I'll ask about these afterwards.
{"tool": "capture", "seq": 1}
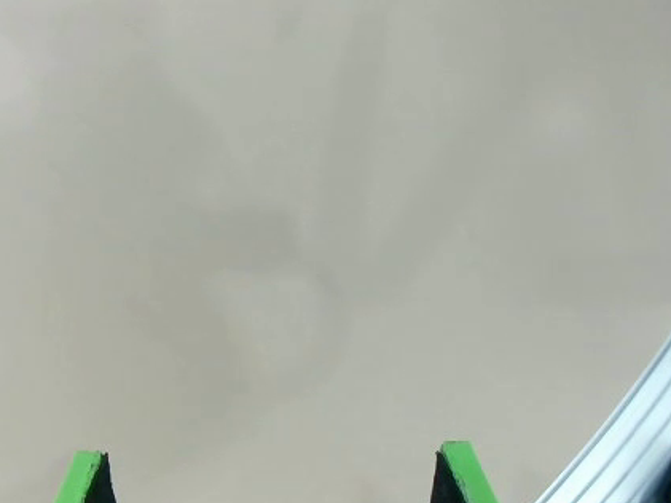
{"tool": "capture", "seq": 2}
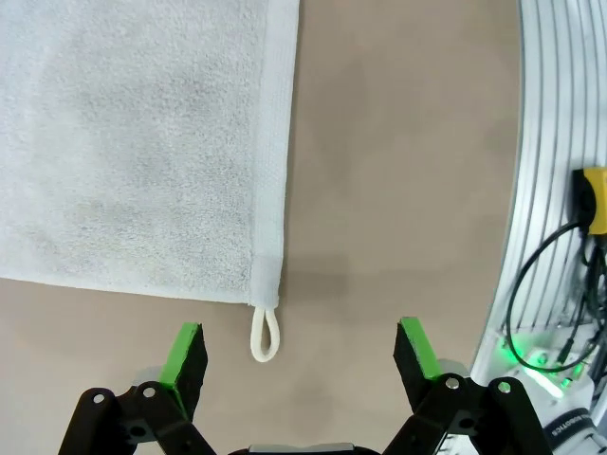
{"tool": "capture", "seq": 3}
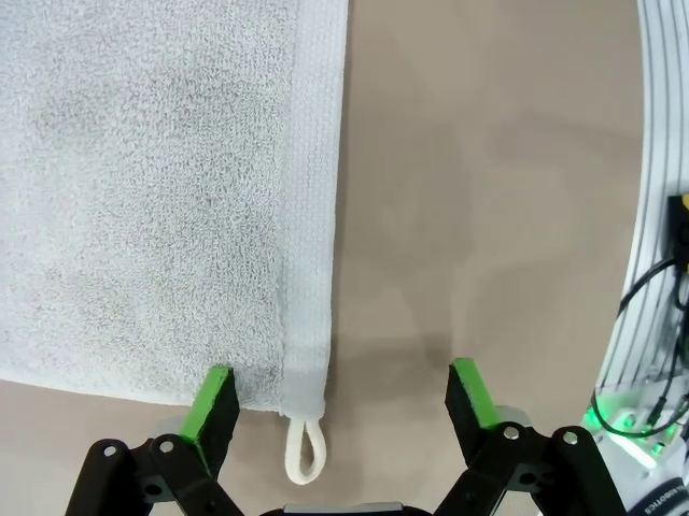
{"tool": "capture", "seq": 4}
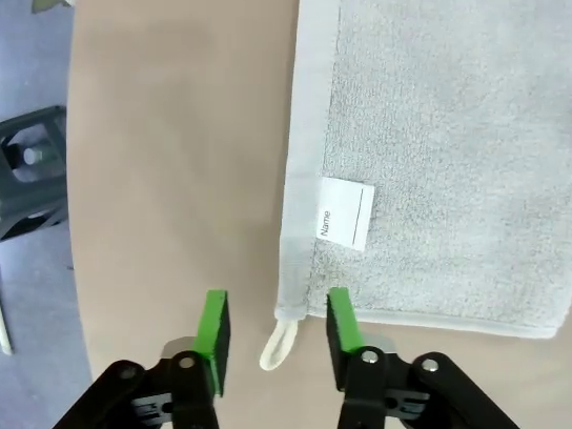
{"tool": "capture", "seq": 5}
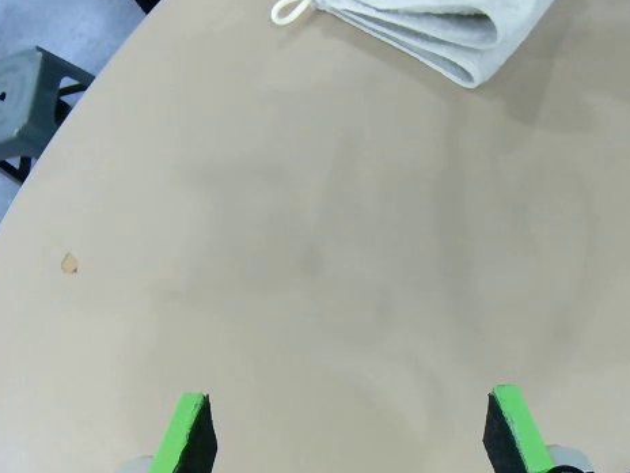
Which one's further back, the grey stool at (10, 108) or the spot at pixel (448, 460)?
the grey stool at (10, 108)
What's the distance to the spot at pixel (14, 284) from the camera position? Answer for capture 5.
38.8 cm
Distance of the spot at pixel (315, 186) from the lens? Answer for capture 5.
35.5 cm
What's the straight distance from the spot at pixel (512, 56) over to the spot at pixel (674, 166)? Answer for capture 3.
32.9 cm
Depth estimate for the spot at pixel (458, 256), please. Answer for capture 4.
18.8 cm
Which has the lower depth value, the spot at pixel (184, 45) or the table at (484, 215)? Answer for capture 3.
the spot at pixel (184, 45)
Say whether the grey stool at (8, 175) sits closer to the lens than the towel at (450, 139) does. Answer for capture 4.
no
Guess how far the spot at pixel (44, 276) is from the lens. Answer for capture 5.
38.3 cm
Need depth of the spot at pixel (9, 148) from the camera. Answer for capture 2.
16.3 cm
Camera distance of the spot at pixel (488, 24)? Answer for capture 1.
31.1 cm
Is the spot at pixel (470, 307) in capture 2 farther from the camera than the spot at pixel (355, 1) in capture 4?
yes
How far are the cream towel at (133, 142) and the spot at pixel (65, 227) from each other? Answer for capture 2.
7.1 cm
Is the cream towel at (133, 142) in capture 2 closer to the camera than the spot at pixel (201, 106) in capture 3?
no
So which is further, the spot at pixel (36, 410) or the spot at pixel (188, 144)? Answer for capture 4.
the spot at pixel (36, 410)
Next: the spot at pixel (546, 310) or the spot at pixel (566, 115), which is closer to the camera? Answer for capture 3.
the spot at pixel (566, 115)
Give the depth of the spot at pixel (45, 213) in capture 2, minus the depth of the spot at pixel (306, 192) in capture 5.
-18.0 cm
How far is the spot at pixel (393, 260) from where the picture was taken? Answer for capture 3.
14.0 cm
